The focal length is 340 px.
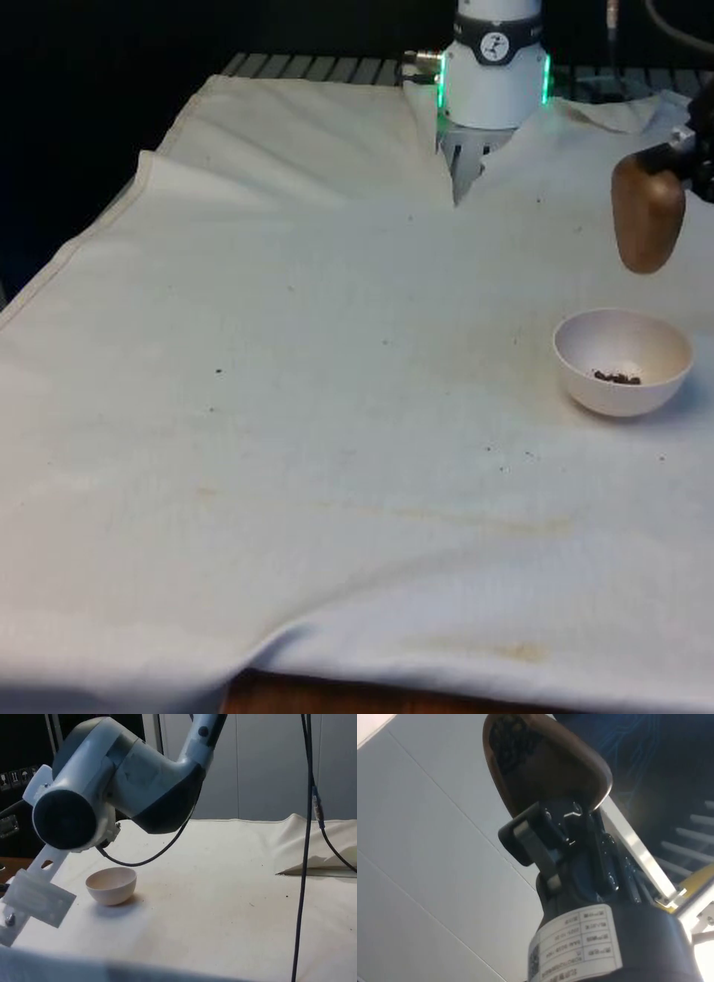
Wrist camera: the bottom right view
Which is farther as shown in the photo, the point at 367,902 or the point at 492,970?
the point at 492,970

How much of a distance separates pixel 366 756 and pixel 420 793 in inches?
7.38

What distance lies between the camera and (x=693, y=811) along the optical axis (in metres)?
3.083

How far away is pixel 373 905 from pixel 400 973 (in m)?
0.303

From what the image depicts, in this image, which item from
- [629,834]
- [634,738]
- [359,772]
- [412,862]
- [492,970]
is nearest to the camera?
[359,772]

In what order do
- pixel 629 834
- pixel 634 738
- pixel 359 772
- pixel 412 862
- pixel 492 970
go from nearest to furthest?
pixel 359 772
pixel 412 862
pixel 492 970
pixel 629 834
pixel 634 738

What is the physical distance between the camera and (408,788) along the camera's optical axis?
109.6cm

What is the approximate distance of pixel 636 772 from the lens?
2.597m

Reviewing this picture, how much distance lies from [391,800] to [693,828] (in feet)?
9.318

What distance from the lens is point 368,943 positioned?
3.842ft

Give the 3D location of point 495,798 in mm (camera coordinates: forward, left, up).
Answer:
(1262, 153, 206)

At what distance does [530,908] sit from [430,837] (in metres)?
0.552

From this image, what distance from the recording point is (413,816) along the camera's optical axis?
1130mm

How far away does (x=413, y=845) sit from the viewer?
3.793ft

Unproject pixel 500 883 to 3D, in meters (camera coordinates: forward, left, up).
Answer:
(1.382, 0.147, -0.120)

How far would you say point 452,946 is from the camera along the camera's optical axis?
1.357 m

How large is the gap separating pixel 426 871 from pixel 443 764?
0.374 meters

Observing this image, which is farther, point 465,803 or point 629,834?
point 629,834

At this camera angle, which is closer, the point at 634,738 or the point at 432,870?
the point at 432,870

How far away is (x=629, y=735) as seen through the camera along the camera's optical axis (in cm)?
243.7

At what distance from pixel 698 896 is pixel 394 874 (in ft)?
5.621

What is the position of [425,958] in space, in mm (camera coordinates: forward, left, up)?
(1310, 426, -401)

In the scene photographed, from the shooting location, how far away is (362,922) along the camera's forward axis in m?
1.140
